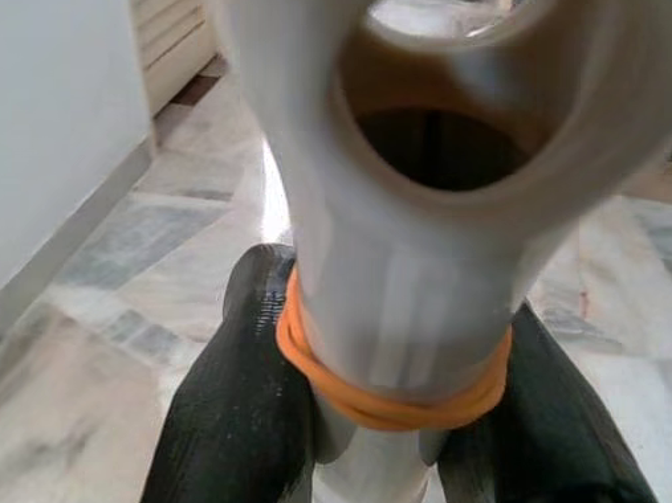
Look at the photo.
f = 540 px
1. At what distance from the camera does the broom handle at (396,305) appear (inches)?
2.3 in.
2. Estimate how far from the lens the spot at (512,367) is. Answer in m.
0.069 m.
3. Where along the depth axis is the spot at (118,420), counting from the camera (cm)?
87.6 cm.
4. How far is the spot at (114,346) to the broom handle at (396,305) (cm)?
102.1 cm.
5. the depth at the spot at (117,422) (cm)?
87.2 cm.
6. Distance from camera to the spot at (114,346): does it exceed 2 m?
No.
